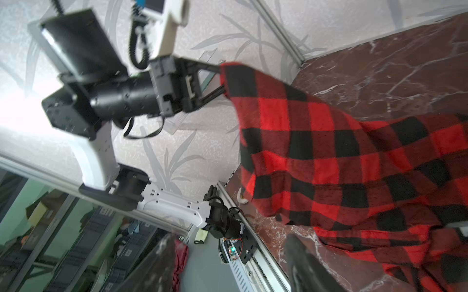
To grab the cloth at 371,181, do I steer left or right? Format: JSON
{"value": "right"}
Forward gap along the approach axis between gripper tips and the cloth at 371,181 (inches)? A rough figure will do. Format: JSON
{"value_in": 5}
